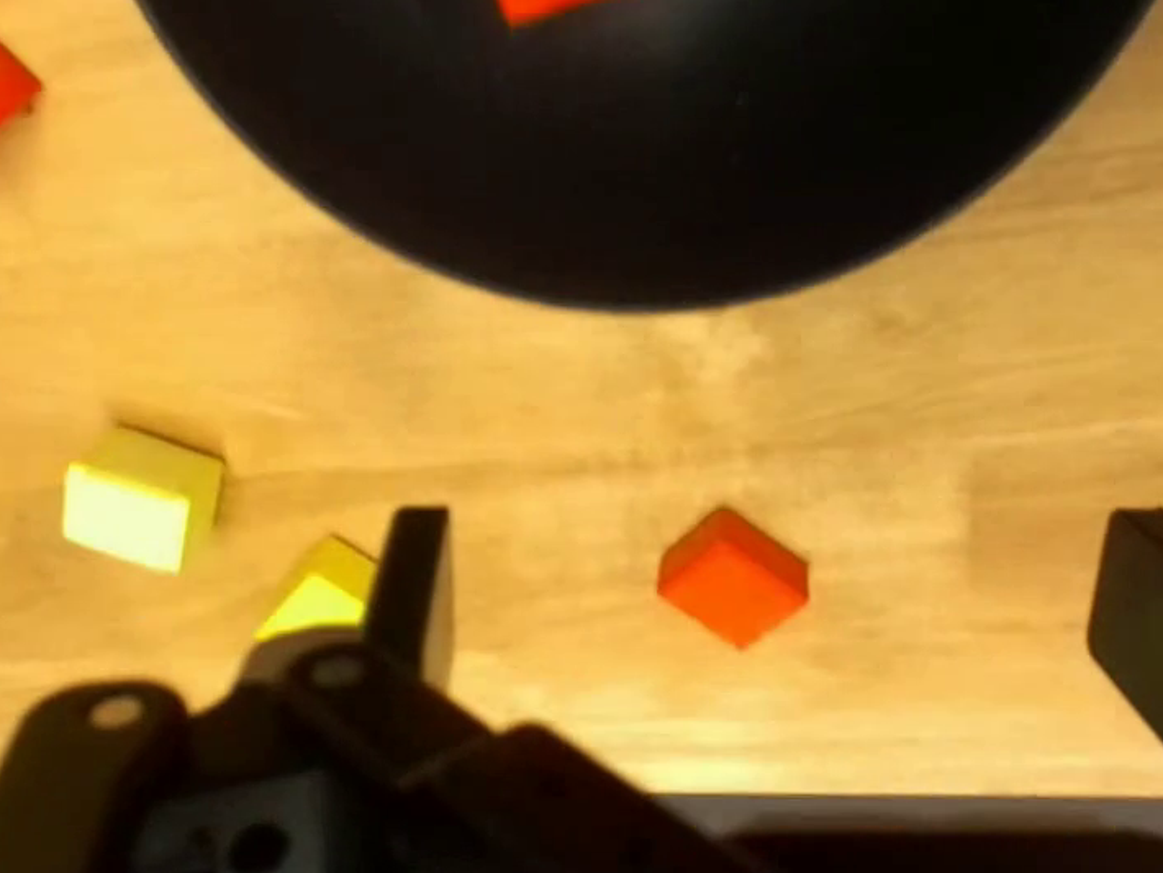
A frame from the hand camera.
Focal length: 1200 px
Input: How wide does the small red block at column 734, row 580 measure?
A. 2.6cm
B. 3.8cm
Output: B
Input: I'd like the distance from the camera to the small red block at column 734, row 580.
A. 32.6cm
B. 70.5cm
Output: A
